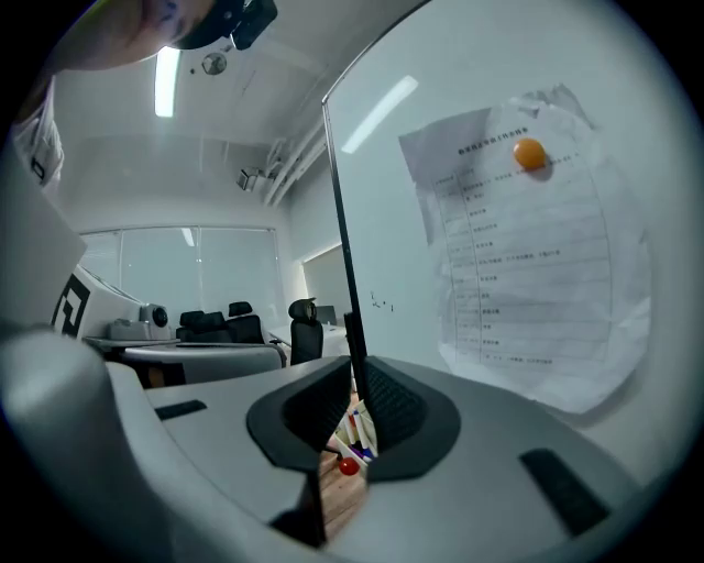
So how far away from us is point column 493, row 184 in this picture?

120 mm

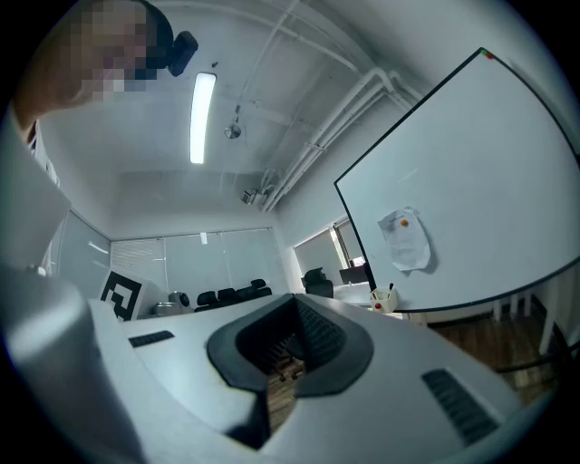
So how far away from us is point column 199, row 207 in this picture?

2534 mm

